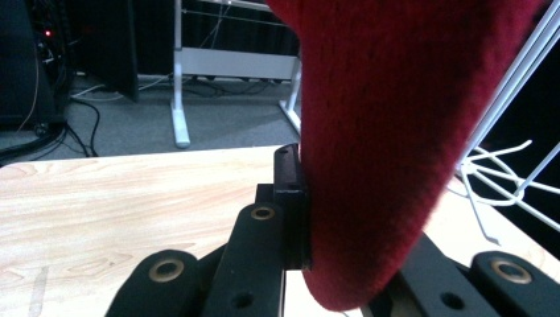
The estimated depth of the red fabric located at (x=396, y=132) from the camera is 1.9 inches.
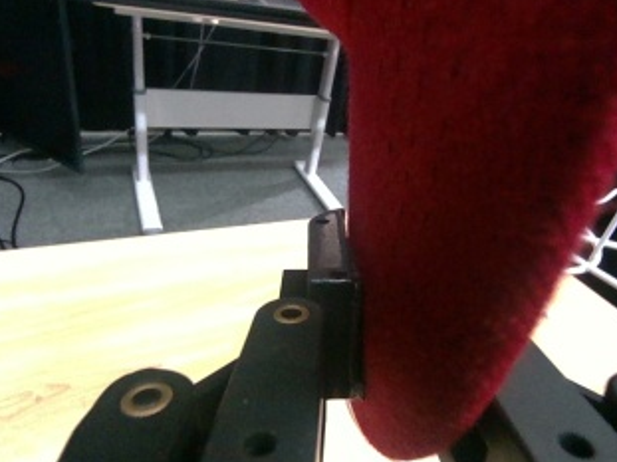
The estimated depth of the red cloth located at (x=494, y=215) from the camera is 1.9 inches.
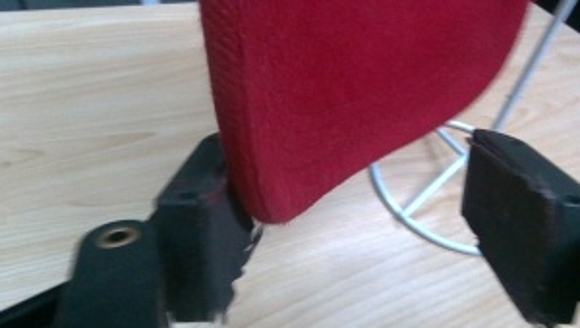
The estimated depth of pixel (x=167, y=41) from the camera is 15.8 inches.
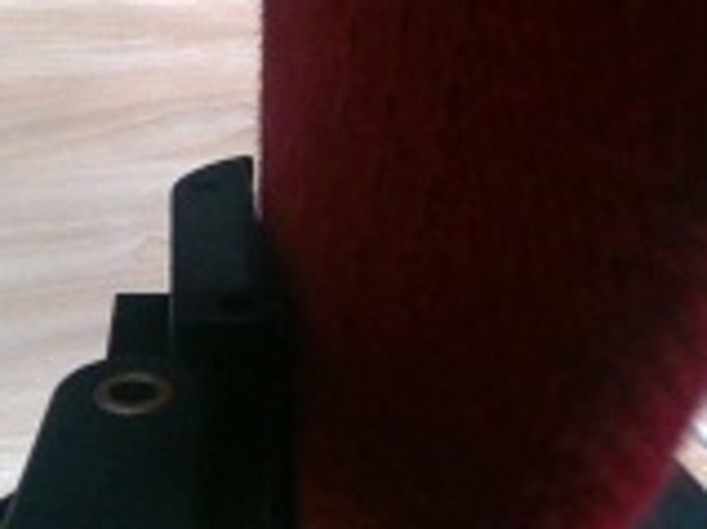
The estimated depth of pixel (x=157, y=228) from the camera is 13.8 inches.
